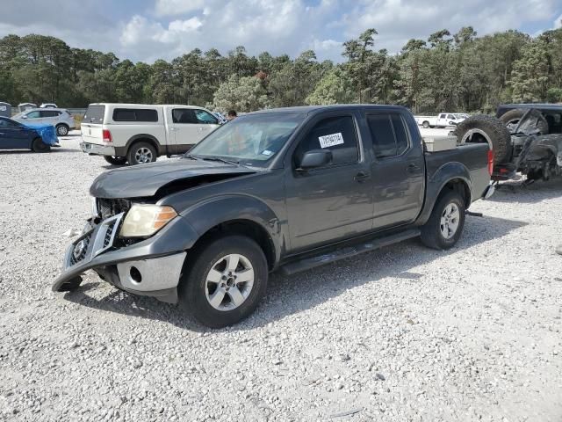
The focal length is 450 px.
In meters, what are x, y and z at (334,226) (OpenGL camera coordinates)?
(0.51, -0.15, -4.29)

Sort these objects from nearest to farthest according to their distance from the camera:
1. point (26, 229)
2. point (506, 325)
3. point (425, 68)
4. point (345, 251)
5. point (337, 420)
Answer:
point (337, 420) < point (506, 325) < point (345, 251) < point (26, 229) < point (425, 68)

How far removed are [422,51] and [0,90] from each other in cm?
5820

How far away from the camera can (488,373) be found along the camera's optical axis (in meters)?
3.04

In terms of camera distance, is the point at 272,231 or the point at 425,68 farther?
the point at 425,68

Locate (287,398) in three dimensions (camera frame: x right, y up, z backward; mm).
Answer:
(41, -1169, -2785)

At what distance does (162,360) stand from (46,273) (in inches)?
89.9

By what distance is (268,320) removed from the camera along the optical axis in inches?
148

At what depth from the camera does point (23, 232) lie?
625 cm

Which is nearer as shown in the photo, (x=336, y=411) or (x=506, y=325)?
(x=336, y=411)

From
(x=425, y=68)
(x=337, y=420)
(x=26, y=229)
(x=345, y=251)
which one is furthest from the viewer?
(x=425, y=68)

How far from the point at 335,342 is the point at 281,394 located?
744 millimetres

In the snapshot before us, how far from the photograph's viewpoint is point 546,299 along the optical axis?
4.19 m

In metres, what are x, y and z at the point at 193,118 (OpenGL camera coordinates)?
(-2.84, 3.02, -14.54)

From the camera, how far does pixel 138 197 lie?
135 inches

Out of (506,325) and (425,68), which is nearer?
(506,325)

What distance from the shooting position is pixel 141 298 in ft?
13.5

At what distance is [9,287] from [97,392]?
218 centimetres

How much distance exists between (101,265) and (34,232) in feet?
11.9

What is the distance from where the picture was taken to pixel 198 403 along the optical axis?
273 centimetres

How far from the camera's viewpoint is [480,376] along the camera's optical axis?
2998mm

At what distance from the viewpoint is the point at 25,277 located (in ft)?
15.1

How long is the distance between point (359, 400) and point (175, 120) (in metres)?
12.5
